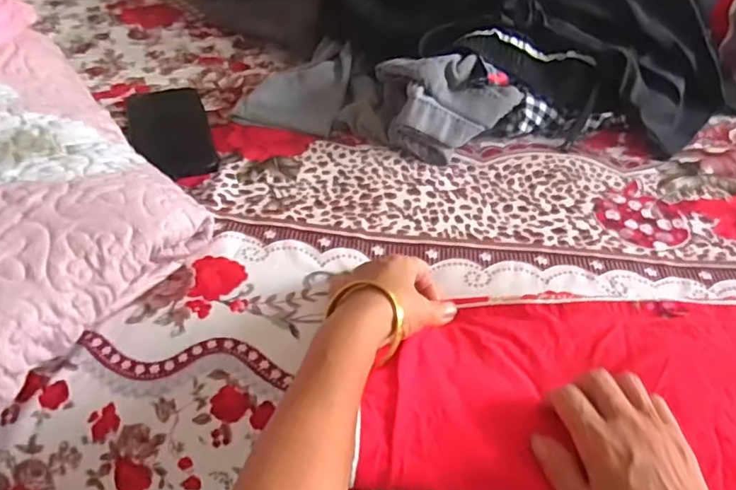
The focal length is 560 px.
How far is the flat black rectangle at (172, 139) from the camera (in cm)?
60.1
